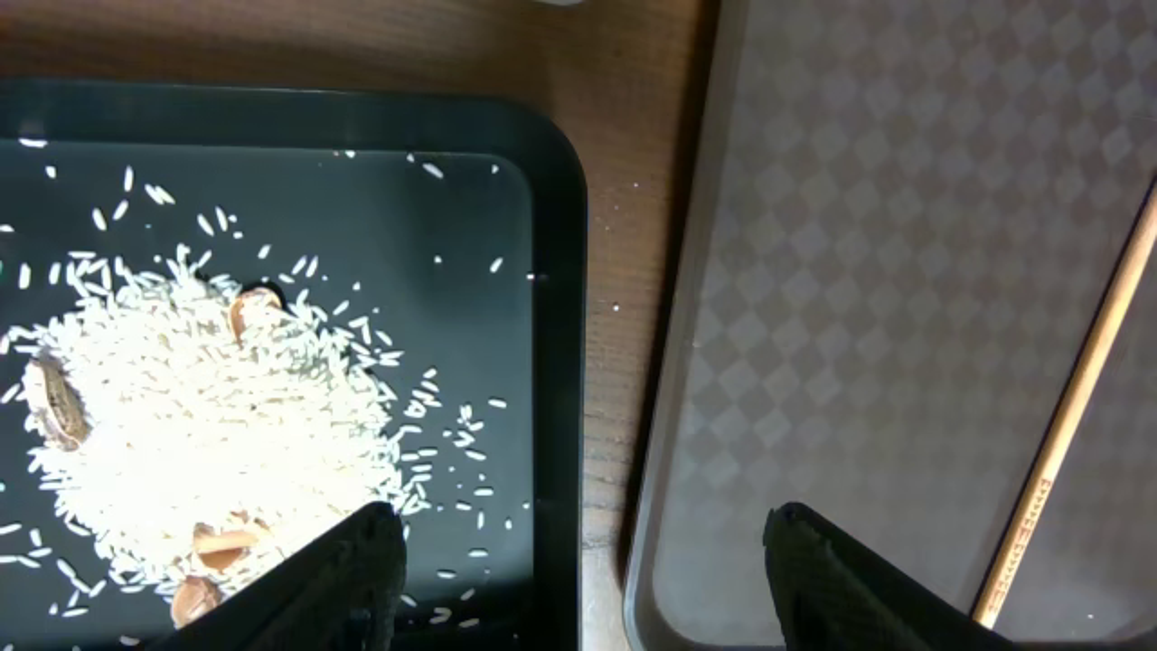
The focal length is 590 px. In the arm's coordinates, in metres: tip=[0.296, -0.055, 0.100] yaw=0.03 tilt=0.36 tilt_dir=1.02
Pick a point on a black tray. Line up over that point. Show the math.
Black tray: at (543, 362)
Spot straight below the gripper: (515, 378)
Gap right in the image ~ 0.009 m
Gap up in the image ~ 0.006 m
Image right, in the arm's axes = (cos(yaw), sin(yaw)) = (cos(0.03), sin(0.03)) = (1.000, 0.030)
Image up, in the arm's axes = (-sin(yaw), cos(yaw)) = (-0.030, 1.000)
Move = gap right * image right + gap up * image up = 0.009 * (1.000, 0.030) + 0.006 * (-0.030, 1.000) = (0.009, 0.006) m
New position = tip + move = (0.296, -0.055) + (0.009, 0.006) = (0.305, -0.049) m
Length of the move = sqrt(0.009**2 + 0.006**2) = 0.011 m
Lined up already (within 0.02 m)? 0.011 < 0.02, so yes
